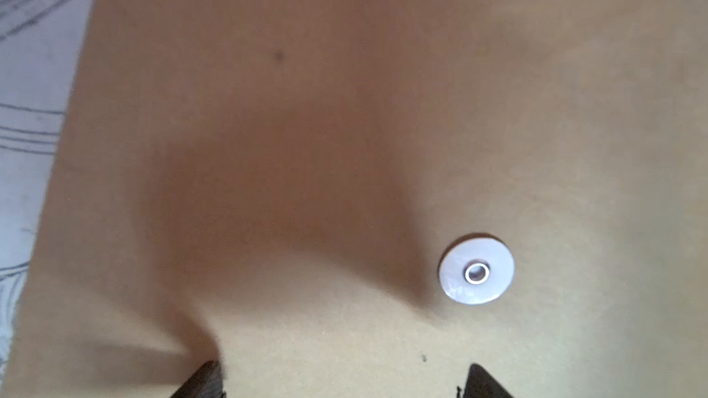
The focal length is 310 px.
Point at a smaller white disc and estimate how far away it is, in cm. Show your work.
Location: (477, 267)
Edges: (438, 276), (514, 265)
Span in the image = sqrt((514 - 438)^2 + (276 - 265)^2) = 77 px
Real span ≈ 2.7 cm
Distance from the camera = focal length * real span / span in the image = 310 * 2.7 / 77 = 10.9 cm
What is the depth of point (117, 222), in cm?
7.8
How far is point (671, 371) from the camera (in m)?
0.149
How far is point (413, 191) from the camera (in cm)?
9.1
